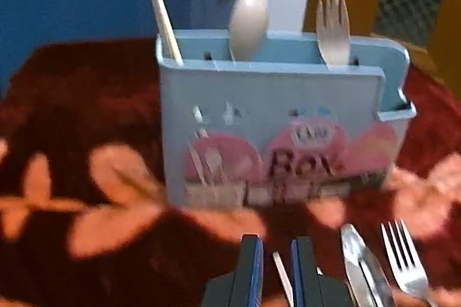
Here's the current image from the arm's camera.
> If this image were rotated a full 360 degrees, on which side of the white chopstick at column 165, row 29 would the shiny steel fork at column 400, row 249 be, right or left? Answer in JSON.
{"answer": "right"}
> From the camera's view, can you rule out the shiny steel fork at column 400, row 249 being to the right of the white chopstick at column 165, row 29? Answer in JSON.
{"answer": "no"}
